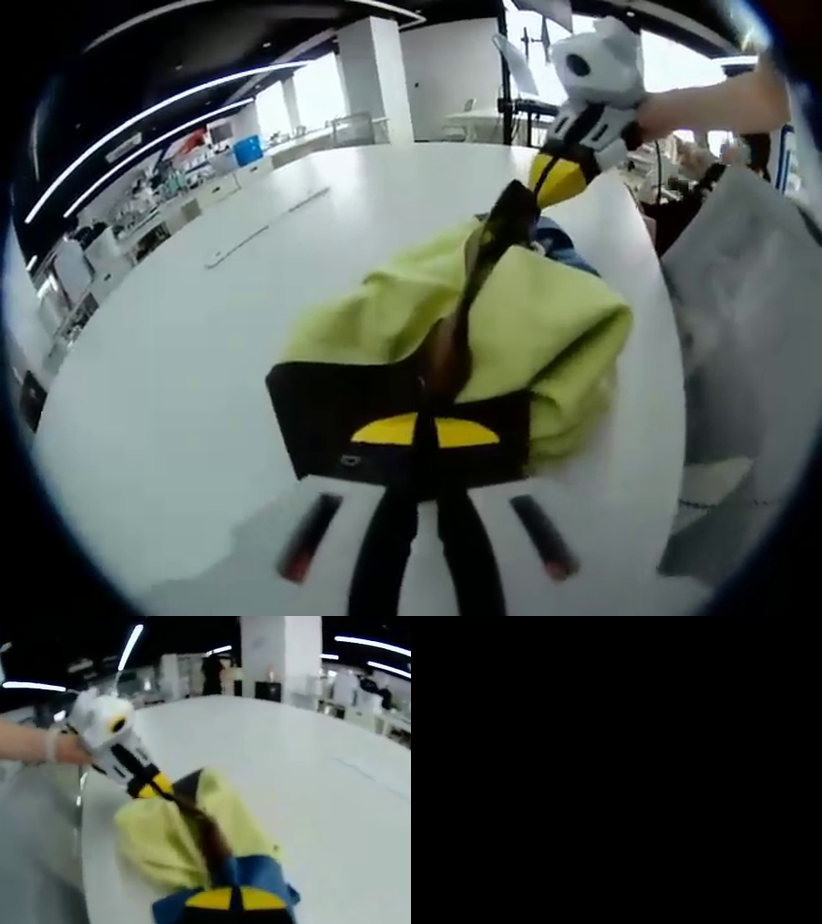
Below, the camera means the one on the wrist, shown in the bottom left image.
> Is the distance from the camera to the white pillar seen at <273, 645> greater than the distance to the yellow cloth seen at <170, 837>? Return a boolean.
true
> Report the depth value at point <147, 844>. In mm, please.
About 173 mm from the camera.
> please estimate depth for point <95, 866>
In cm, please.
That's 21 cm.
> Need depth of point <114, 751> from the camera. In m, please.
Close to 0.27 m.
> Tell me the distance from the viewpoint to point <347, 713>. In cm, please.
Looks like 172 cm.
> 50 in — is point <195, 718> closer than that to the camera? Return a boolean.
true
